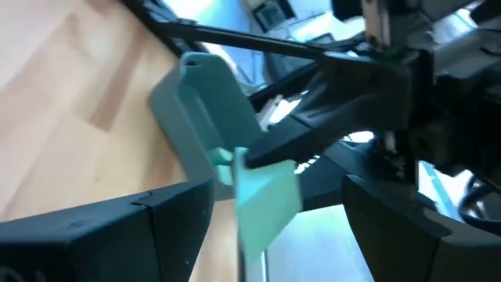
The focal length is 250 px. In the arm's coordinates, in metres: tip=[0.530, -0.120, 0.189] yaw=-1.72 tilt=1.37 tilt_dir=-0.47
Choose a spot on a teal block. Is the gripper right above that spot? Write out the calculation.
Teal block: pixel (267, 185)
Going straight down, the gripper lands at: (270, 190)
Gap right in the image ≈ -0.002 m
Gap up in the image ≈ 0.002 m
Image right, in the arm's axes = (cos(yaw), sin(yaw)) = (cos(-1.72), sin(-1.72)) = (-0.149, -0.989)
Image up, in the arm's axes = (-sin(yaw), cos(yaw)) = (0.989, -0.149)
Move = gap right × image right + gap up × image up = -0.002 × (-0.149, -0.989) + 0.002 × (0.989, -0.149) = (0.002, 0.002) m
Target = tip + move = (0.530, -0.120) + (0.002, 0.002) = (0.532, -0.118) m
Length of the move = √(0.002² + 0.002²) = 0.003 m
Lined up (within 0.02 m)? 0.003 < 0.02, so yes
